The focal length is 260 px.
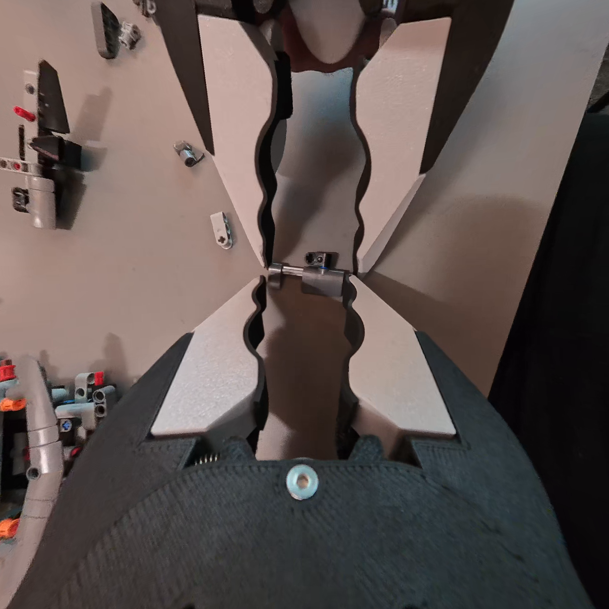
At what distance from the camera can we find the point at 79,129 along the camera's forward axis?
188 mm

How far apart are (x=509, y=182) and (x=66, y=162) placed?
27.7 cm

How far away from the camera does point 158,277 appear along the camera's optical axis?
0.17 m

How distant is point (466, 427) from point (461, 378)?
1.6 centimetres

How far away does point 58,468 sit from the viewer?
0.13m

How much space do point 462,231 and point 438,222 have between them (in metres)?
0.01

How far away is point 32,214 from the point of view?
0.17 meters

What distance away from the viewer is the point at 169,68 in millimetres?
184

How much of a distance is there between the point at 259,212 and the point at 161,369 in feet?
0.26

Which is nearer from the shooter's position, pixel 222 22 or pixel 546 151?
pixel 222 22

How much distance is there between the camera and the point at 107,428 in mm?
62

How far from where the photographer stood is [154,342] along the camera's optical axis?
0.539 ft

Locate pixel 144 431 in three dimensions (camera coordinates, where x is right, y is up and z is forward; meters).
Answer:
(-0.039, -0.031, 0.062)

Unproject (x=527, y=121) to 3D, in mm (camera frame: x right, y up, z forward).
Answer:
(131, 108, 150)

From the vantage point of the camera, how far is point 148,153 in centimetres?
17.9

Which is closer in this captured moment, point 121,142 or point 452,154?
point 452,154

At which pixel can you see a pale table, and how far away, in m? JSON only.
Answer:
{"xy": [132, 280], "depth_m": 0.171}

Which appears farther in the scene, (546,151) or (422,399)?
(546,151)
